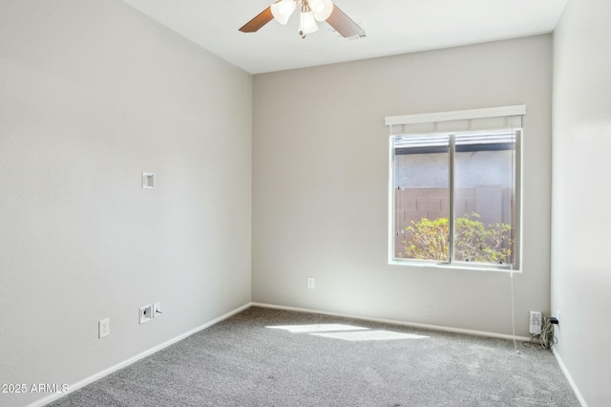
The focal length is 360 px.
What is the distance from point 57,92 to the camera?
7.22ft

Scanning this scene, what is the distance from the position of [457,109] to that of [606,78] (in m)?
1.55

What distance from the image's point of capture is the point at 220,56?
3.62 m

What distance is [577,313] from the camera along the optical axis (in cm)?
230

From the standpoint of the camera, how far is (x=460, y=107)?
333 centimetres

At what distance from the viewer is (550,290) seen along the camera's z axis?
120 inches

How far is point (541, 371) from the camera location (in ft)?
8.48

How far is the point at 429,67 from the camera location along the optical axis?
136 inches

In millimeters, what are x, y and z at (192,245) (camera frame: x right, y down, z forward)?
(-1050, 385, 3322)

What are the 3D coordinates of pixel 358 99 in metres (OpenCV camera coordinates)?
(0.55, -1.07, 3.71)

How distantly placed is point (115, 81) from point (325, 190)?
2165 millimetres

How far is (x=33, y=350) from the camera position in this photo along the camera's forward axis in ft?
6.81

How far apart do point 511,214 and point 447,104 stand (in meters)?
1.17

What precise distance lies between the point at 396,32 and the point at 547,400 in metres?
2.91

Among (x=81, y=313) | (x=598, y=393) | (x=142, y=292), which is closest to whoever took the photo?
(x=598, y=393)

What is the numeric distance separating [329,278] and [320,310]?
1.20 ft

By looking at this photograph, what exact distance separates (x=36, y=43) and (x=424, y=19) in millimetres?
2682

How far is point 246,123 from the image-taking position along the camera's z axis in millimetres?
4105

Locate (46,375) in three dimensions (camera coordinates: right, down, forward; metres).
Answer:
(-1.55, 1.03, 2.14)

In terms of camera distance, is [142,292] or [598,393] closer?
[598,393]

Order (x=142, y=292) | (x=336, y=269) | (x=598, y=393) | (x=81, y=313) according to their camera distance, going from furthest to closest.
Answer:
(x=336, y=269) > (x=142, y=292) > (x=81, y=313) > (x=598, y=393)

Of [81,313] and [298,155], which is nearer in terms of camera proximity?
[81,313]

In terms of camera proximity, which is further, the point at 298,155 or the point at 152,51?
the point at 298,155
